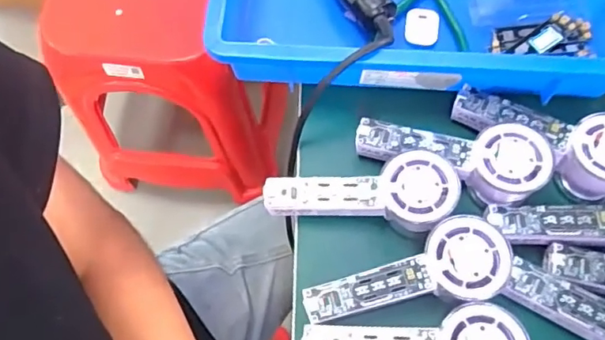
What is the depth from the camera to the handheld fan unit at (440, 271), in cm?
38.6
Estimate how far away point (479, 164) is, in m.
0.407
